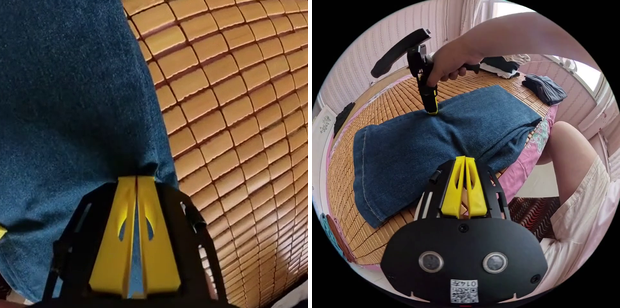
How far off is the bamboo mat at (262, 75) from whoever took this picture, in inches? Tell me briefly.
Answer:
Estimated at 7.6 inches.
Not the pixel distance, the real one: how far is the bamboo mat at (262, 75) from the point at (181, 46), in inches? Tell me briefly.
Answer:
approx 4.2 inches
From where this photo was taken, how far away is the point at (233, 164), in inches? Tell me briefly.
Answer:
Roughly 8.4 inches.
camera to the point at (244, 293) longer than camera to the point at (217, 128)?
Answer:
yes
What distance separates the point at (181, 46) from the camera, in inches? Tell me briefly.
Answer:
Looks like 6.8 inches.
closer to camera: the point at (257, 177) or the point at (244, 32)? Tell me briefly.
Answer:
Going with the point at (244, 32).
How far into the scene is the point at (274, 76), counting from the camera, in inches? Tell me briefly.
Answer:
The camera is 7.7 inches from the point at (274, 76).
